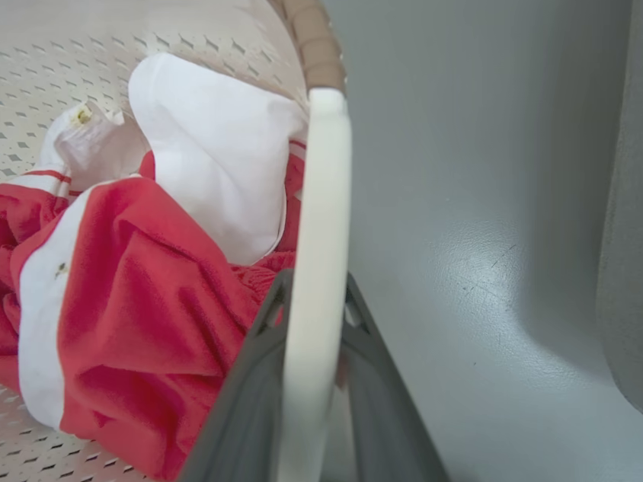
In terms of distance to the camera, which is greater: pixel [629, 317] or pixel [157, 98]? Answer: Pixel [629, 317] is further away.
In three-dimensional space, how far apart are pixel [529, 215] and pixel [536, 320]? Roughly is fine. Answer: That's roughly 10 cm.
For this image, is pixel [510, 366] less than 26 cm away from the camera? Answer: No.
Between pixel [485, 291] and pixel [128, 353], what's the distance? Roughly is fine. Answer: It's about 35 cm.
Does pixel [529, 215] sit beyond the 52 cm mark from the camera? Answer: No.
Estimate the camera's range to pixel [485, 291]. Roughly is fine. Answer: Somewhere near 39 cm.
Range to pixel [536, 320]? Roughly is fine. Answer: Depth: 37 cm.
distance from pixel [629, 317] to pixel [510, 366]? Roughly is fine. Answer: About 16 cm, straight-line.
